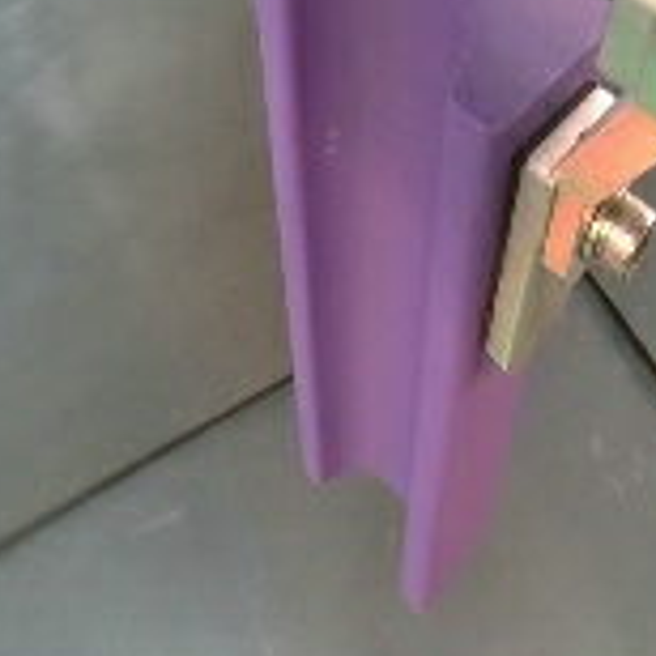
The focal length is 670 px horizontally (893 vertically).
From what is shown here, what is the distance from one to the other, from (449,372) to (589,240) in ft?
0.155

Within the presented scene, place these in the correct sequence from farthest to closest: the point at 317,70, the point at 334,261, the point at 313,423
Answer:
the point at 313,423 > the point at 334,261 > the point at 317,70

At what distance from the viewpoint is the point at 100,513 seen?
0.360m

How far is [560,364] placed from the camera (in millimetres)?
390

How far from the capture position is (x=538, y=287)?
0.127 meters

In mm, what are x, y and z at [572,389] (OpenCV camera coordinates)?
(143, 27, 382)

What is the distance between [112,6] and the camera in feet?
1.097

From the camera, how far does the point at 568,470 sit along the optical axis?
36.0 cm

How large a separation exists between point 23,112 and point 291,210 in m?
0.219

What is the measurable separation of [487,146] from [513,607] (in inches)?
10.43

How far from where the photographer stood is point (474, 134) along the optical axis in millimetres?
105

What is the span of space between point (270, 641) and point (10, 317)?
17.5 centimetres

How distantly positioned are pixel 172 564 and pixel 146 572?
0.013 meters

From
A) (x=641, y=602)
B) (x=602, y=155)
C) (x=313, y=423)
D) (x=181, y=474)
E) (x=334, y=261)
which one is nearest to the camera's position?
(x=602, y=155)

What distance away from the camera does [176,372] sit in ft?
1.198

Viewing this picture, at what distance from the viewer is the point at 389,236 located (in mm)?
177

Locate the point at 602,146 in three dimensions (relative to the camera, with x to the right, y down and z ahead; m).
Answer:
(0.042, -0.021, 0.101)

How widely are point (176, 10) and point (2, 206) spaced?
0.112 m

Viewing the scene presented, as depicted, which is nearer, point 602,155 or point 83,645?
point 602,155

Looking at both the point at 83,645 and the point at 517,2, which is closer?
the point at 517,2

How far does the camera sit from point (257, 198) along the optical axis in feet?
1.205

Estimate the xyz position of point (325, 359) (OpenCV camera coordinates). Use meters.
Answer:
(0.000, 0.007, 0.206)

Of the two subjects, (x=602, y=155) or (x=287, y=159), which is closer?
(x=602, y=155)
